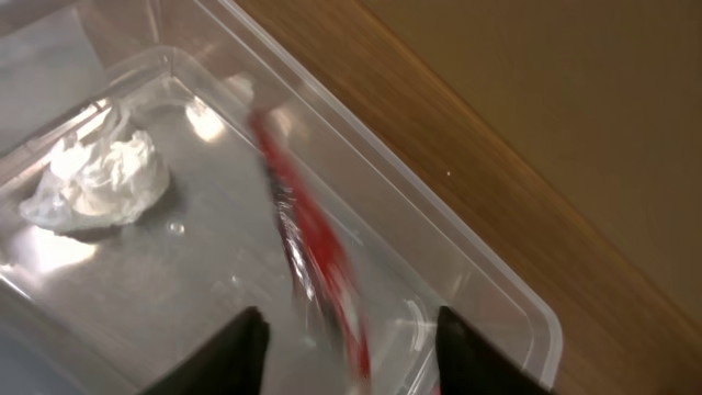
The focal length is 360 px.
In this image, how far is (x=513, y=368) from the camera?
63 mm

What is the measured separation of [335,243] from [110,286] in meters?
0.150

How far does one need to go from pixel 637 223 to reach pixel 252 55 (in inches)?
16.25

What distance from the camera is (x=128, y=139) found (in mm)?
198

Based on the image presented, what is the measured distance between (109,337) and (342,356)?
5.94 inches

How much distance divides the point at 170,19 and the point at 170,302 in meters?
0.175

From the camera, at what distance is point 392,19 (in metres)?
0.352

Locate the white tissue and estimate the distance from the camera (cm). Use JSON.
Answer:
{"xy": [104, 181], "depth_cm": 19.0}

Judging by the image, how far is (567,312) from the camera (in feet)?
1.185

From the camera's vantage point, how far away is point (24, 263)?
205 millimetres

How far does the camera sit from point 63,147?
18.5 centimetres

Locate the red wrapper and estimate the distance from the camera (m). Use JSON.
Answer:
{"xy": [313, 247], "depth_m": 0.269}

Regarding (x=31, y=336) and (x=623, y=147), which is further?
(x=623, y=147)

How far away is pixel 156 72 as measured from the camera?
245 mm

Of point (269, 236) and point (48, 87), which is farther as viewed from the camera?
point (269, 236)

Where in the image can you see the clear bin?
[483,286]

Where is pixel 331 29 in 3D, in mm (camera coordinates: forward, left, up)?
(344, 20, 164)

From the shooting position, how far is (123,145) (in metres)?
0.194

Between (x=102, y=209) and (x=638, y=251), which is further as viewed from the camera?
(x=638, y=251)

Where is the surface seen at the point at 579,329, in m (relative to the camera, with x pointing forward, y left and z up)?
(0.361, -0.233, -0.135)
